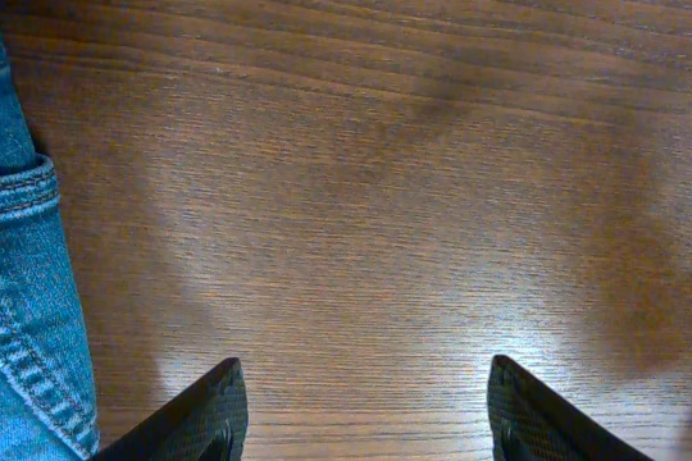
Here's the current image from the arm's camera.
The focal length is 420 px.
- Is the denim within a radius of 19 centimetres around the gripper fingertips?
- yes
